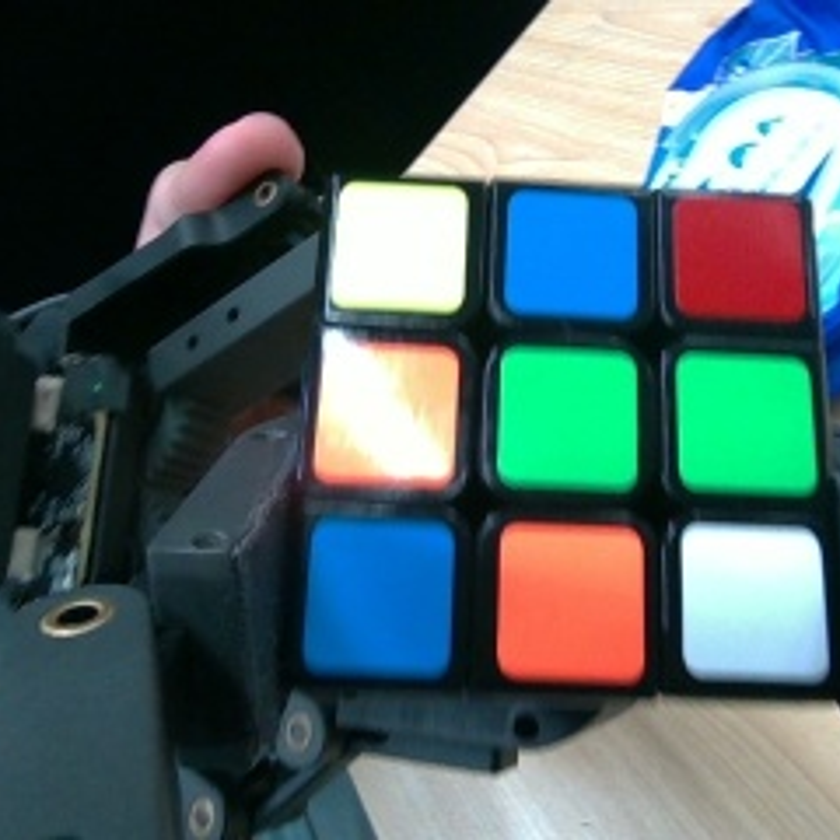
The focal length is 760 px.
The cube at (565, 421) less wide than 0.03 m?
yes
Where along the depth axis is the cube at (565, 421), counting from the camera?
approximately 3.3 in
